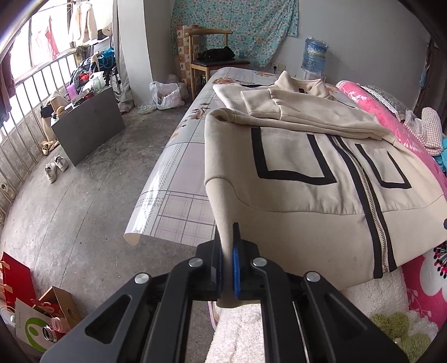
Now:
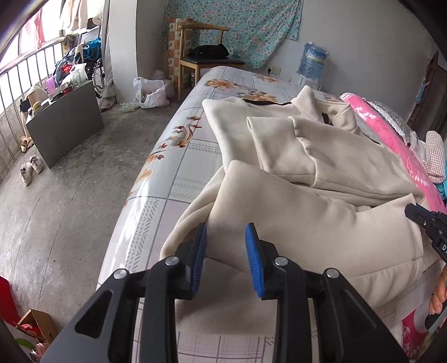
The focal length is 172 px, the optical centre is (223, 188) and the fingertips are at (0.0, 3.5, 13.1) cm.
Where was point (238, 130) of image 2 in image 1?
[236, 98]
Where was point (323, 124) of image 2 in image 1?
[295, 92]
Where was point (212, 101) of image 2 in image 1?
[218, 87]
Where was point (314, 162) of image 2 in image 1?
[279, 107]
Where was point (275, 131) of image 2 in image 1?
[257, 95]
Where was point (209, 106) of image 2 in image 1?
[217, 87]
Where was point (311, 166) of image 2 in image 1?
[277, 108]
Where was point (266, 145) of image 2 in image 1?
[251, 101]
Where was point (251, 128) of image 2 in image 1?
[242, 96]
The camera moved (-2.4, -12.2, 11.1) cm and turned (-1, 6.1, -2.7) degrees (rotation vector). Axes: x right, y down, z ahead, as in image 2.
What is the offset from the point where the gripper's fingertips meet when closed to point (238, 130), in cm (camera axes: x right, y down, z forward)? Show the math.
Same point in image 1: (236, 98)
Lens distortion: too large to triangulate
Estimated depth ≈ 21.8 cm
Right of the camera ≈ 1.9 cm
Down from the camera ≈ -7.6 cm
From the fingertips = (right, down, depth) − fingertips = (1.9, -7.6, 21.8) − (0.0, 3.5, 13.1) = (1.9, -11.1, 8.7) cm
Is that point where the fingertips would close? no
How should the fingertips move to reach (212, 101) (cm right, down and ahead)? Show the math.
Same point in image 1: (218, 87)
Lens distortion: too large to triangulate
Estimated depth ≈ 25.5 cm
Right of the camera ≈ -1.8 cm
Down from the camera ≈ -14.2 cm
From the fingertips = (right, down, depth) − fingertips = (-1.8, -14.2, 25.5) − (0.0, 3.5, 13.1) = (-1.8, -17.7, 12.4) cm
Is that point where the fingertips would close? no
